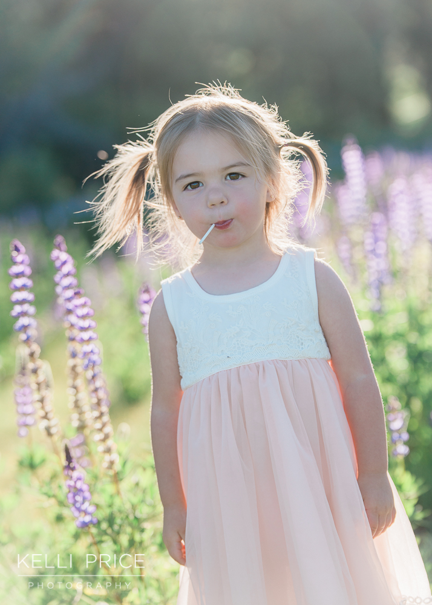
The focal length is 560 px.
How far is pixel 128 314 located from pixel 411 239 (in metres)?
3.07

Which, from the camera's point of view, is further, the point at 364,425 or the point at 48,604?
the point at 48,604

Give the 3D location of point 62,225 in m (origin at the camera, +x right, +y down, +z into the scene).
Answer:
(-2.45, -1.22, 8.95)

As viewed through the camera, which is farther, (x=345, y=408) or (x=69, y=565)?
(x=69, y=565)

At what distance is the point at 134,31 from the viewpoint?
54.0ft

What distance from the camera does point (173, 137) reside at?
165 cm

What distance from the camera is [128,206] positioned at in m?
1.95

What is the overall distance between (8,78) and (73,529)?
13.9 metres

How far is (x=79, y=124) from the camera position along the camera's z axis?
47.1ft

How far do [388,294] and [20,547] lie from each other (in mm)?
2288

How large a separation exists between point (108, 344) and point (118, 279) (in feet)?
4.09

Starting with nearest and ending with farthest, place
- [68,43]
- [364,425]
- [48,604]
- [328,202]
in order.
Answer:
[364,425]
[48,604]
[328,202]
[68,43]

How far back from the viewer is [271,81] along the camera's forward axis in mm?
19359

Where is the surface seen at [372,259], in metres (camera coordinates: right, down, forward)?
(0.84, -0.23, 3.02)

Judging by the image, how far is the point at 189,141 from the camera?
1.61 metres

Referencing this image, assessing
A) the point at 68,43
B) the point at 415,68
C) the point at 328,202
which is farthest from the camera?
the point at 415,68

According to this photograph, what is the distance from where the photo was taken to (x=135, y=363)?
175 inches

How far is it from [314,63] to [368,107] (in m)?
2.98

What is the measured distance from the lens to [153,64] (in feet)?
55.8

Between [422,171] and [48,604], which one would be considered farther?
[422,171]

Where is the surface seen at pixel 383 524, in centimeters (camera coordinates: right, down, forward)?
(48, 64, 162)

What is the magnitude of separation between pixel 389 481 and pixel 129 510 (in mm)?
945

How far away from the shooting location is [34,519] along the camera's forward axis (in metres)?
3.09
